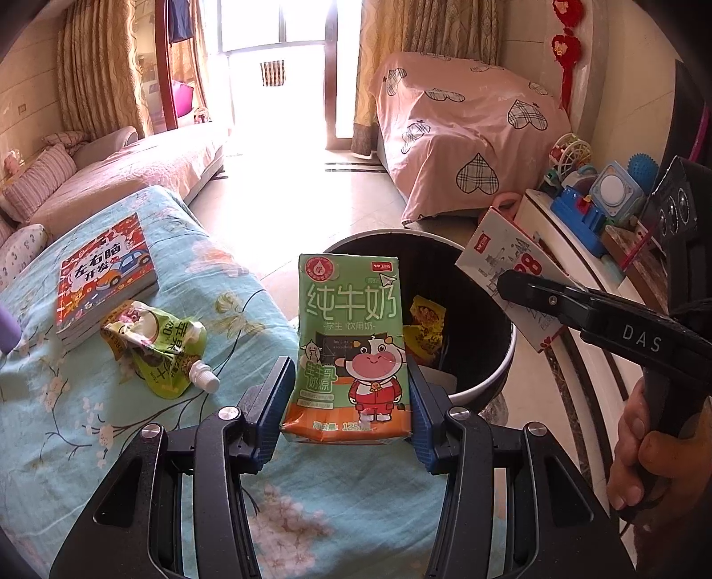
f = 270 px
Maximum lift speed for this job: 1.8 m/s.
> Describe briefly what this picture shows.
A gripper holds a drink carton with a cartoon cow on it near an open bin in a bright living room, while a second gripper holds another box.
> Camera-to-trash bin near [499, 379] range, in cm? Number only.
18.9
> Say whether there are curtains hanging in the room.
Yes, there are.
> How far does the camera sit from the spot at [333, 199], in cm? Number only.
140.3
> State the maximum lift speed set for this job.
The maximum lift speed is 1.8 m/s.
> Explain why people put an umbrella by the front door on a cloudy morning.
They want to remember to take it in case it rains.
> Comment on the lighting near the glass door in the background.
Very bright and overexposed.
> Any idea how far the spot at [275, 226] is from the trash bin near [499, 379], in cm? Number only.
117.7
